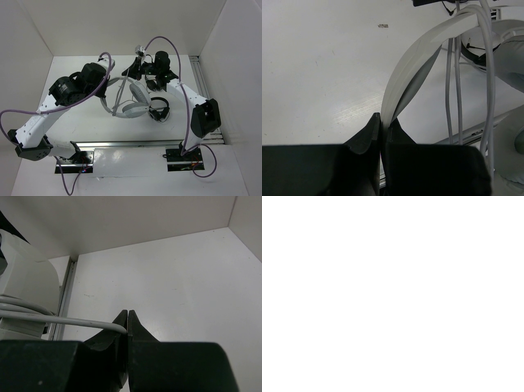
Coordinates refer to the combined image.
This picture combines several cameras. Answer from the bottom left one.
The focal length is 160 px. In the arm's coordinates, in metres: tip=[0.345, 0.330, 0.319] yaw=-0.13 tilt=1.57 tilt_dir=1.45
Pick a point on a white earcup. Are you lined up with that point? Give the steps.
White earcup: pixel (28, 285)
Spot straight below the gripper: (148, 382)
Offset right in the image ≈ -0.064 m
Offset up in the image ≈ -0.004 m
Image right, in the arm's axes = (cos(yaw), sin(yaw)) = (cos(-0.13), sin(-0.13)) = (0.992, -0.130)
Image up, in the arm's axes = (-sin(yaw), cos(yaw)) = (0.130, 0.992)
Move = offset right * image right + offset up * image up = -0.064 * (0.992, -0.130) + (-0.004) * (0.130, 0.992) = (-0.064, 0.004) m
Goal = tip + move = (0.345, 0.330) + (-0.064, 0.004) = (0.281, 0.334) m
Length of the move = sqrt((-0.064)^2 + 0.004^2) = 0.064 m
Lined up (within 0.02 m)? 0.064 >= 0.02, so no
